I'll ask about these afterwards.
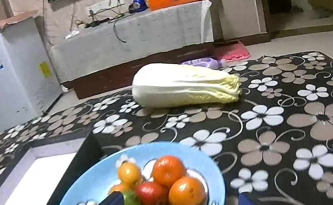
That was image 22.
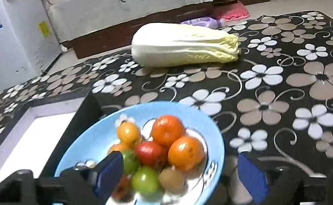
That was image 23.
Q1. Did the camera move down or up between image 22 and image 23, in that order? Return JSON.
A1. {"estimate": "down"}

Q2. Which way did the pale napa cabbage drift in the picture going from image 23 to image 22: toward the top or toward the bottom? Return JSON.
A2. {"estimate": "toward the bottom"}

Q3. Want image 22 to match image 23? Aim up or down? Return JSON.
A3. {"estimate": "down"}

